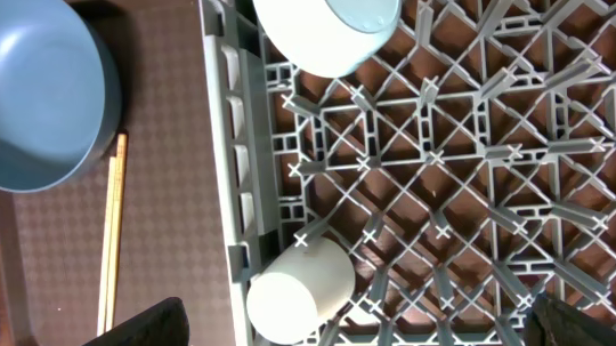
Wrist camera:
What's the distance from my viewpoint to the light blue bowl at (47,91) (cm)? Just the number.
40.6
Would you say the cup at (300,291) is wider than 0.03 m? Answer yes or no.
yes
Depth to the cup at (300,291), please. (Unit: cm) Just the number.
27.7
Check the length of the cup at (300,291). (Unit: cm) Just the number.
10.2
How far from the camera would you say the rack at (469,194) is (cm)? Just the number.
34.3
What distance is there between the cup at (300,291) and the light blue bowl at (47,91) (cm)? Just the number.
37.5
